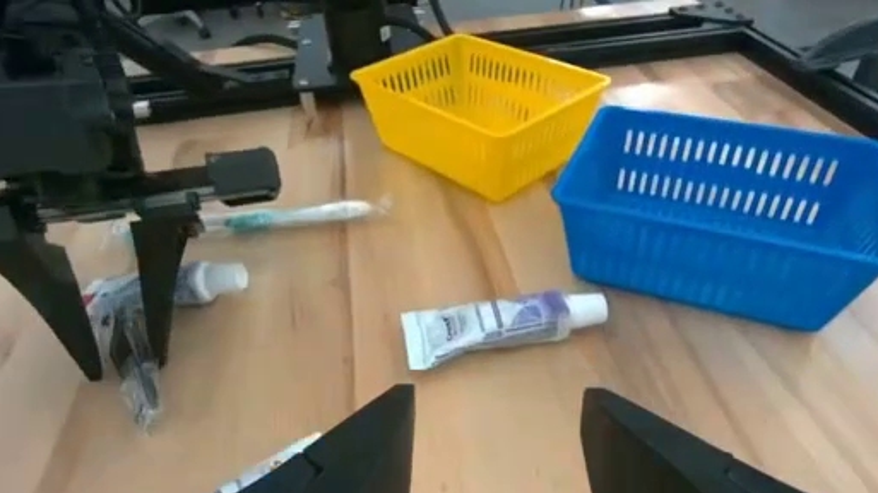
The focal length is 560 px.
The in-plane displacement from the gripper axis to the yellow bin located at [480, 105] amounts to 0.006 m right and 0.052 m up.
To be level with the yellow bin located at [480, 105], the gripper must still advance 0.388 m.
